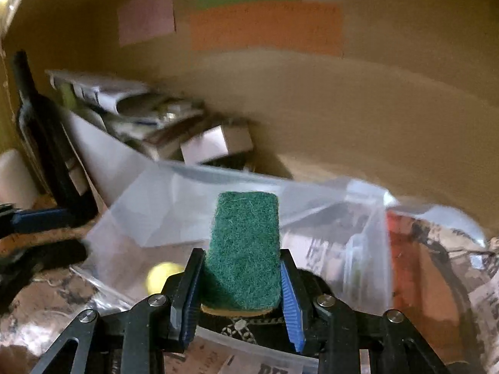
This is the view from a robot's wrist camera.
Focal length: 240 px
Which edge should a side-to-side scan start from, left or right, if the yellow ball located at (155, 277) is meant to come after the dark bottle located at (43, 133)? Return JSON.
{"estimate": "left"}
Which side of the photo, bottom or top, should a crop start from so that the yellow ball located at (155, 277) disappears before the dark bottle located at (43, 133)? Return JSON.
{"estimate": "bottom"}
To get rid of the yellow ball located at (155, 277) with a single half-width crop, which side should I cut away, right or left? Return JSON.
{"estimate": "left"}
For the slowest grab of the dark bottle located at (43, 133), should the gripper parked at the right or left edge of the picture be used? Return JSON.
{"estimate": "right"}
